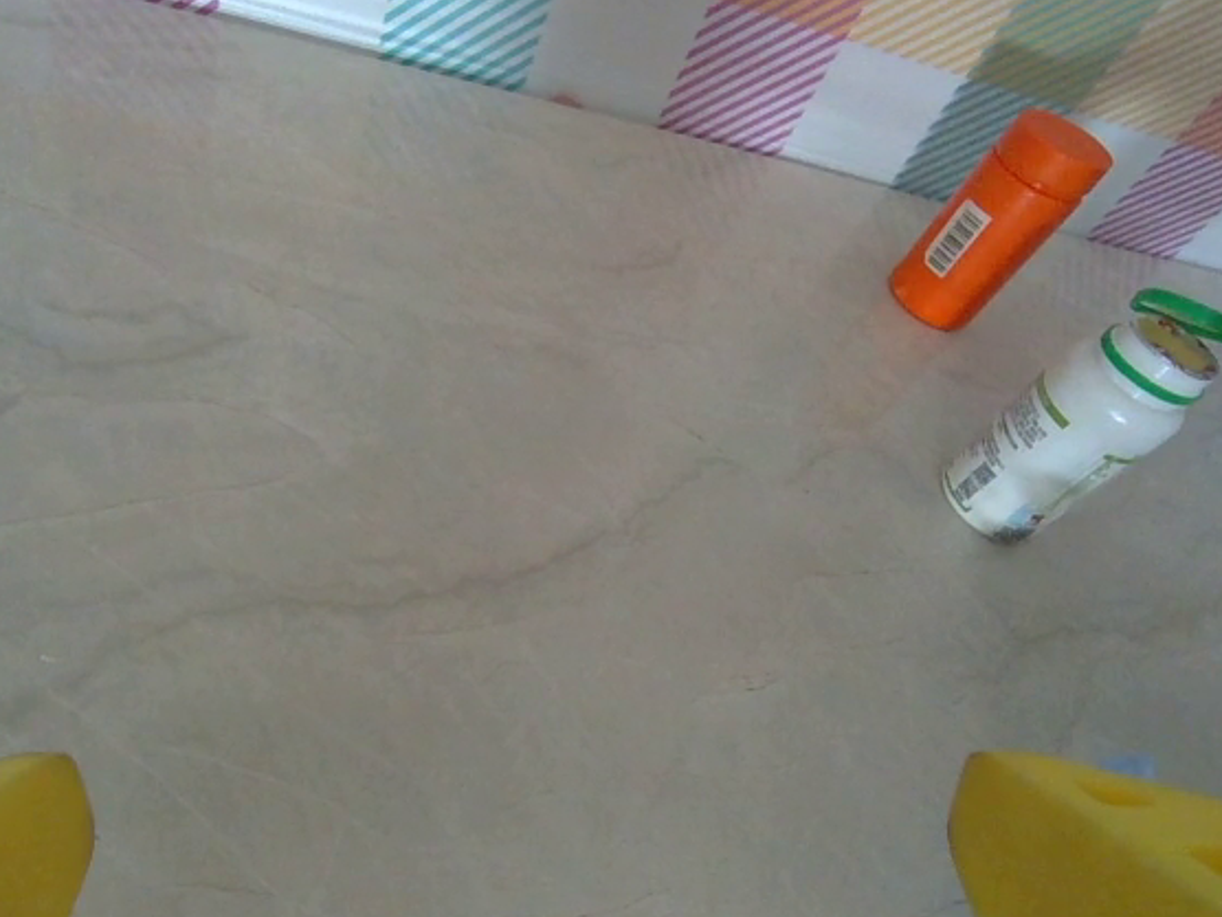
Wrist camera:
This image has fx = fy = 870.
Is the width of the orange bottle seen at x=1001, y=218 above 1.1 inches?
Yes

Which lies at the greater depth: the green-capped bottle seen at x=1075, y=429 or the orange bottle seen at x=1001, y=218?
The orange bottle

